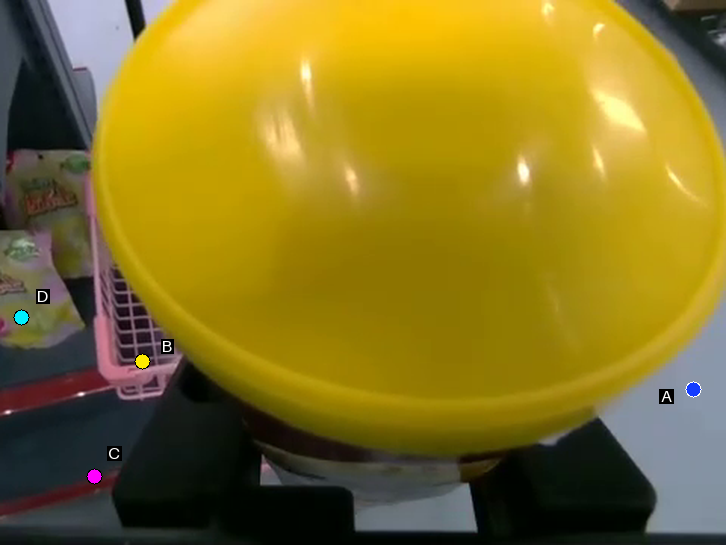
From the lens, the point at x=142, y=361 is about 55.6 centimeters away.
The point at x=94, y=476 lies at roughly 97.5 centimeters from the camera.
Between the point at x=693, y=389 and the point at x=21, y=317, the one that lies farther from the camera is the point at x=693, y=389.
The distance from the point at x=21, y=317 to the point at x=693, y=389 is 167.3 centimeters.
